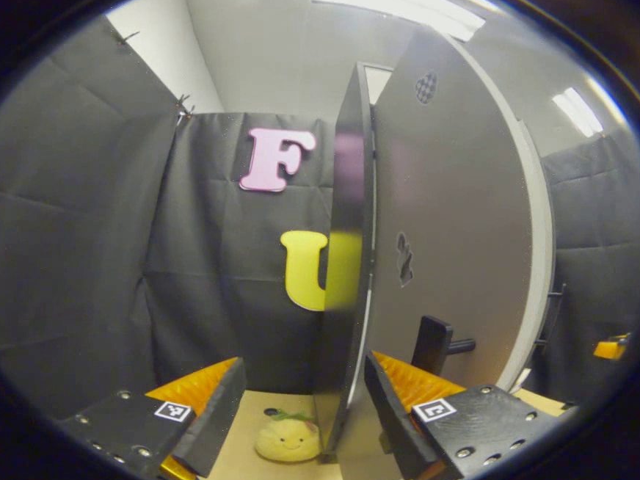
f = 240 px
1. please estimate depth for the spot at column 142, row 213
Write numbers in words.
seventy centimetres
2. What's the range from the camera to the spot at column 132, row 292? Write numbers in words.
sixty-two centimetres
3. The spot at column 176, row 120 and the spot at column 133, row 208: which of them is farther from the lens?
the spot at column 176, row 120
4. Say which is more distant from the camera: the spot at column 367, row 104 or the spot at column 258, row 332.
the spot at column 258, row 332
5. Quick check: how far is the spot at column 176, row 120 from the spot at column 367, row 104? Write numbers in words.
one hundred three centimetres
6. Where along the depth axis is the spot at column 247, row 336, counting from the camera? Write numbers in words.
eighty centimetres
